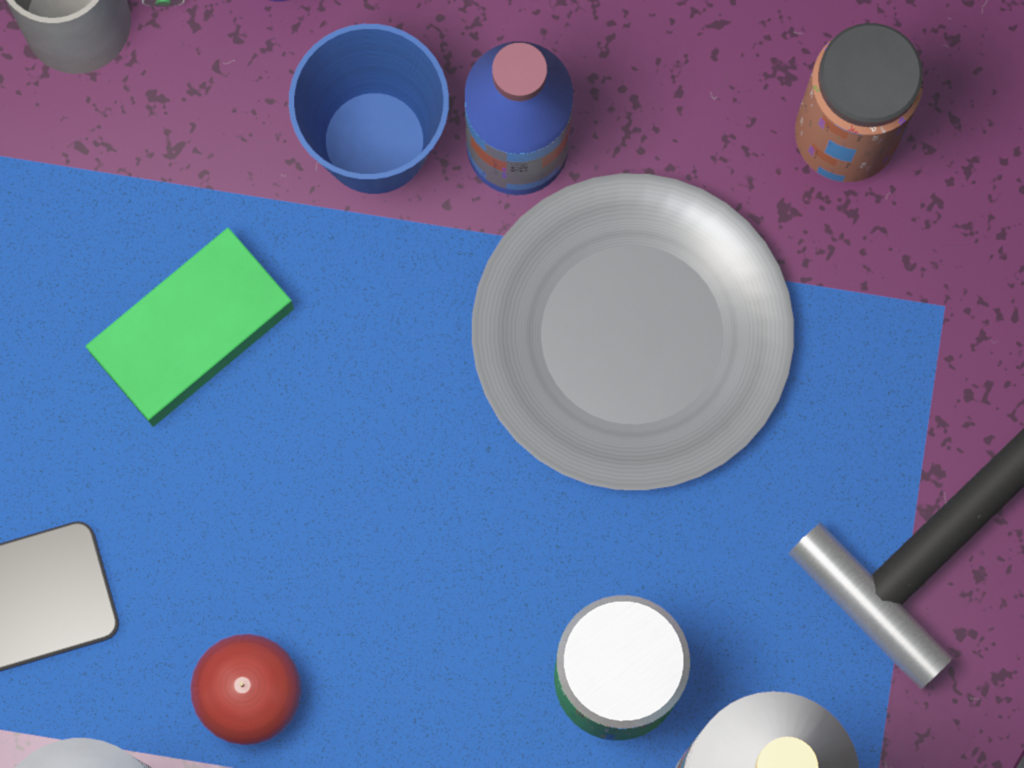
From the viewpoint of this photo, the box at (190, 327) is 2.05 meters away.
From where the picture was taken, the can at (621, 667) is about 1.94 meters away.
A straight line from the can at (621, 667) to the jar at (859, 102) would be 0.34 meters long.
